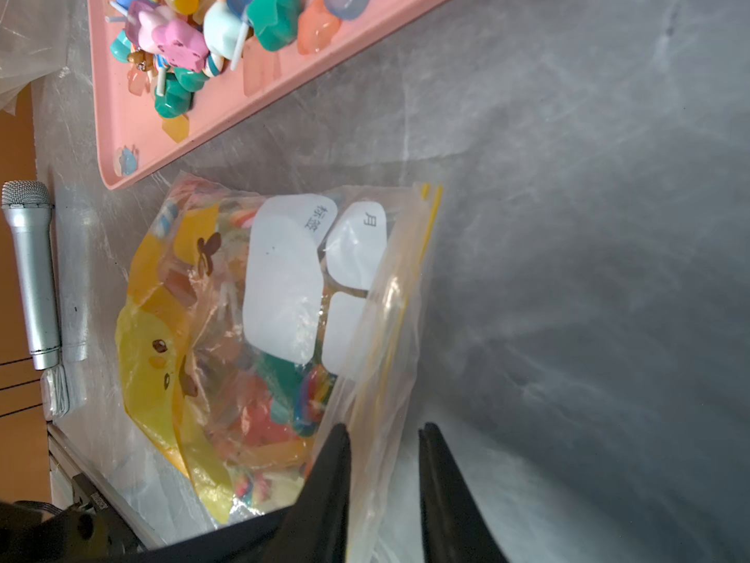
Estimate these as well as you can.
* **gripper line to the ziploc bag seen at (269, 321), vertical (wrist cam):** Up: 0.6 centimeters.
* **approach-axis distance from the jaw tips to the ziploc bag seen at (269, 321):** 4.1 centimeters.
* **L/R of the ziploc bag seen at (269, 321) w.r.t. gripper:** Left.
